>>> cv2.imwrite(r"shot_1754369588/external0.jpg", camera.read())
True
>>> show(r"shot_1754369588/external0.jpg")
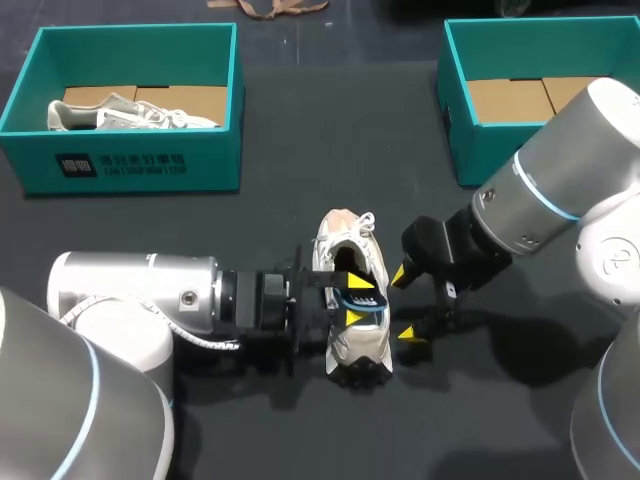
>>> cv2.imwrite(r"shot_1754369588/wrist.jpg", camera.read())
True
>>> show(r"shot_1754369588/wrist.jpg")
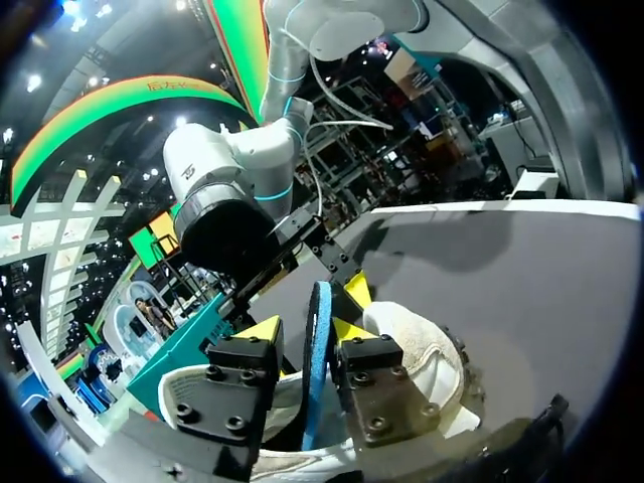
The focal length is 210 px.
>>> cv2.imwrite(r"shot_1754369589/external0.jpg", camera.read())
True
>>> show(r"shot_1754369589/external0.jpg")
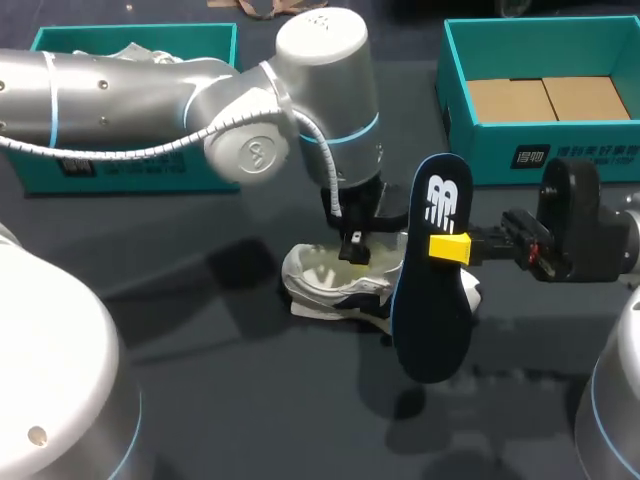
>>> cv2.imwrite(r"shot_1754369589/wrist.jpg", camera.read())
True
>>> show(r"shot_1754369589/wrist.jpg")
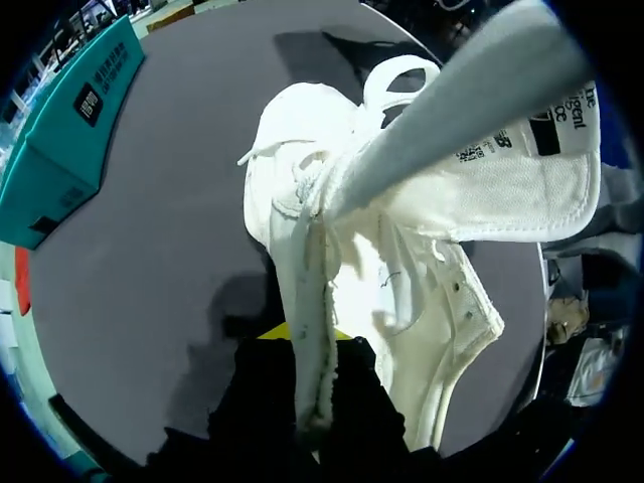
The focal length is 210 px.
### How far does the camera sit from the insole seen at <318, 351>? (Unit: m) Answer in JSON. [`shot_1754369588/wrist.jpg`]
{"answer_m": 0.092}

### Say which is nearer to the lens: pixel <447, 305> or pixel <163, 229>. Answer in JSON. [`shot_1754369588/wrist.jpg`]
{"answer": "pixel <447, 305>"}

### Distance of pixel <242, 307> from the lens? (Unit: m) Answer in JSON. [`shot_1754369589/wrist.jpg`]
{"answer_m": 0.157}

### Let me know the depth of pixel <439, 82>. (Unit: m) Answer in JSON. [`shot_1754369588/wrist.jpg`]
{"answer_m": 1.240}

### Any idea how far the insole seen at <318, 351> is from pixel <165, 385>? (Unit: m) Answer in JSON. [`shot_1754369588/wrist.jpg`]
{"answer_m": 0.098}

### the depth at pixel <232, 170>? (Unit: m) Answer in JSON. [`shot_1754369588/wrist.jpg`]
{"answer_m": 0.217}

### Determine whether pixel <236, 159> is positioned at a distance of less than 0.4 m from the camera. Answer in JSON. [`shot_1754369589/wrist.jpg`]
{"answer": true}

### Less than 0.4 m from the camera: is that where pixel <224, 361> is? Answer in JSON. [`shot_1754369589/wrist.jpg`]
{"answer": true}

